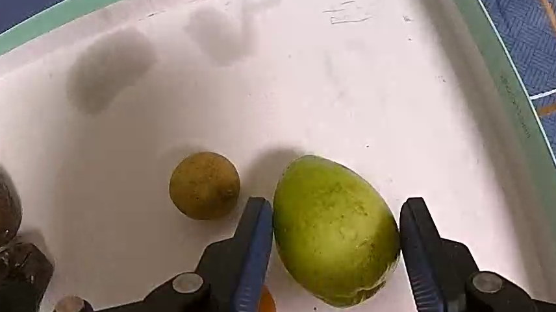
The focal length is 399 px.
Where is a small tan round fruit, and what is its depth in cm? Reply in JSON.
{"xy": [204, 184], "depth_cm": 13.4}
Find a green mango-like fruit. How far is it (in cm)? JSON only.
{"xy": [334, 233], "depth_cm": 10.3}
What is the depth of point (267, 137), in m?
0.16
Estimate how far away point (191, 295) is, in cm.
7.0
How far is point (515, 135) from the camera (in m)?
0.14
